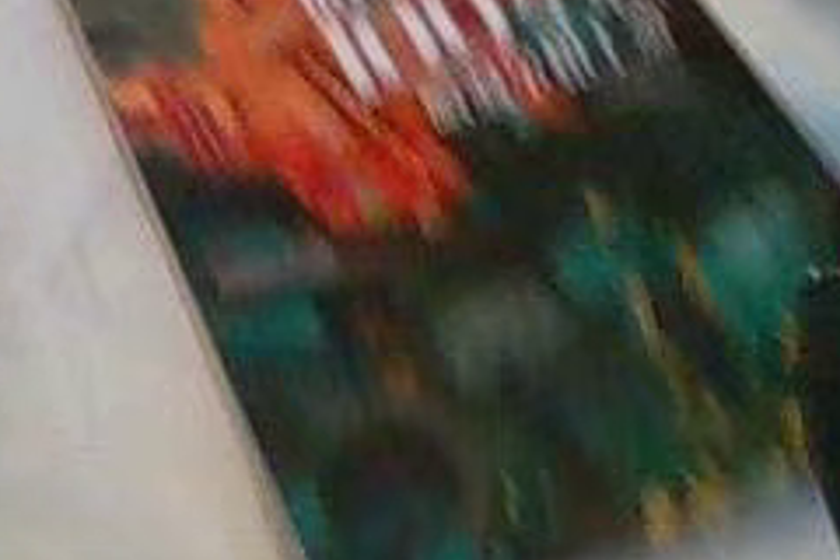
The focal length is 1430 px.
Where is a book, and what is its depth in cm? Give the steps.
Position in the image: (495, 222)
Edges: (202, 317), (754, 78)
Span in pixels = sqrt((754 - 202)^2 + (317 - 78)^2) = 602 px
Real span: about 14.2 cm
Depth = focal length * real span / span in pixels = 1430 * 14.2 / 602 = 33.7 cm
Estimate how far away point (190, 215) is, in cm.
32.8
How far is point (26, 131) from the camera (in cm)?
36.0
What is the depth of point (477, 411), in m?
0.296
